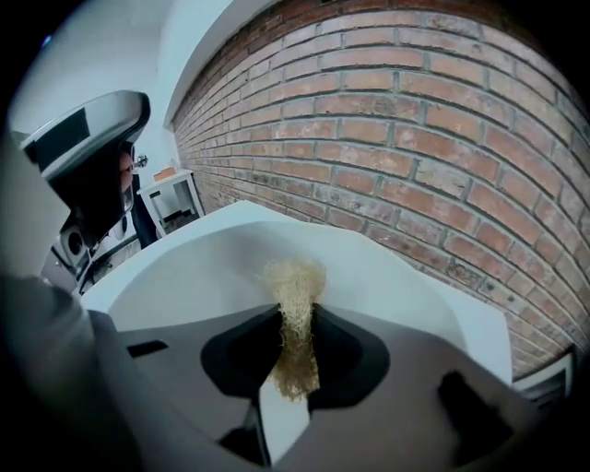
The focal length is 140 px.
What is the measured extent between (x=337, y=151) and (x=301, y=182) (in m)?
0.155

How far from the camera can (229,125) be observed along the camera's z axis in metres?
0.527

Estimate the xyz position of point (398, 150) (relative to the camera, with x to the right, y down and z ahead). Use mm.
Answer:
(213, -180, 228)

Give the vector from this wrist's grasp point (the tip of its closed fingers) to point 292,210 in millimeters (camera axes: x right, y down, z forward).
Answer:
(-10, -151, 420)

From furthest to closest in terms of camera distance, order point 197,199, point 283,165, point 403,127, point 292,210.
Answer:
point 197,199, point 292,210, point 283,165, point 403,127

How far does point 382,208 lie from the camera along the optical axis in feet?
1.031

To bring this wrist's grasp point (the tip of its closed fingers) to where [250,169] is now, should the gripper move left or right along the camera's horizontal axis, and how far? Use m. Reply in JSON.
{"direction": "left", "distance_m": 0.205}

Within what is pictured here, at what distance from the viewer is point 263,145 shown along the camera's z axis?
460mm

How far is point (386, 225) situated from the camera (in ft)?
1.066

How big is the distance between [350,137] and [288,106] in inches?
8.67

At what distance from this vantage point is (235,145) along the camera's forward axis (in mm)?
562

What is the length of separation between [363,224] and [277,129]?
1.334ft

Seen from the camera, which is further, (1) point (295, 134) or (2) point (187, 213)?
(2) point (187, 213)

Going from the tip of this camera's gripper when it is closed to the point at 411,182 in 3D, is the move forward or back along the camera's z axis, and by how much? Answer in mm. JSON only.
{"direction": "forward", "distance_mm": 135}

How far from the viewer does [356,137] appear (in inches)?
10.63

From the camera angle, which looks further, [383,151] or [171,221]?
[171,221]

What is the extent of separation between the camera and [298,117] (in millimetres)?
327

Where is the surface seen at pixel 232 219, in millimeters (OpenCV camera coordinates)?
(-183, -47, 374)

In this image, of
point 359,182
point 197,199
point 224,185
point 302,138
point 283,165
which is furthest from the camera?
point 197,199

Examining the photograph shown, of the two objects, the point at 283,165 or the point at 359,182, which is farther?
the point at 283,165

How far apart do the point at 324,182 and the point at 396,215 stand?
0.212m

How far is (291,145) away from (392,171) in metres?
0.298

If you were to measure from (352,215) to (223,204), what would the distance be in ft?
3.144

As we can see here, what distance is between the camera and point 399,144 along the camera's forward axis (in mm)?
220

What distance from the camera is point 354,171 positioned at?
0.315 m

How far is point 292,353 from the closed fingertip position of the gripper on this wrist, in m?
0.041

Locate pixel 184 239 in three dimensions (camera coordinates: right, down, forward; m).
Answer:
(-0.289, 0.007, 0.302)
